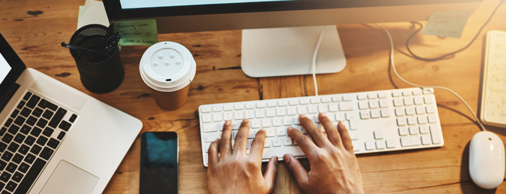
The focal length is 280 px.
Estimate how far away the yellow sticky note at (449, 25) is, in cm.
56.7
